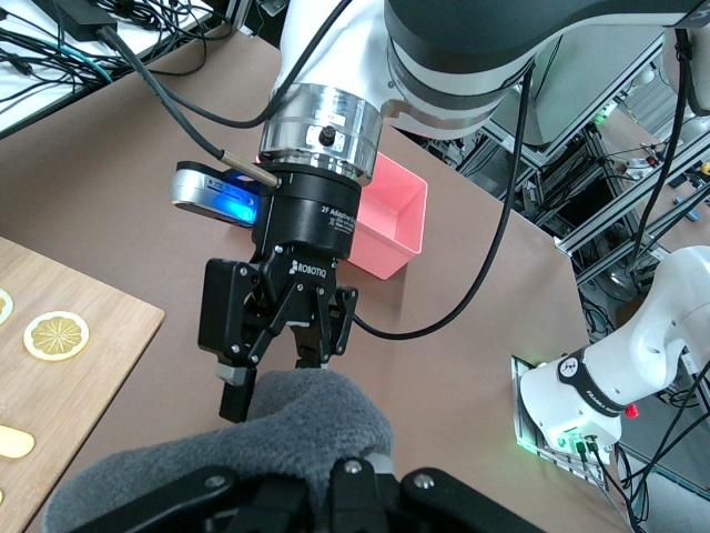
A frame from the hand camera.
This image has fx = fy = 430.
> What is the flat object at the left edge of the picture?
A wooden cutting board
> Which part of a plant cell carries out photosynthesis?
The chloroplast
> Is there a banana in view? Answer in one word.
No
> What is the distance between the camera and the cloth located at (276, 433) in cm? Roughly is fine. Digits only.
12
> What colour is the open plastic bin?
Pink
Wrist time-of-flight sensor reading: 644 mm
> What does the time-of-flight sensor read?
The time-of-flight sensor reads 644 mm.
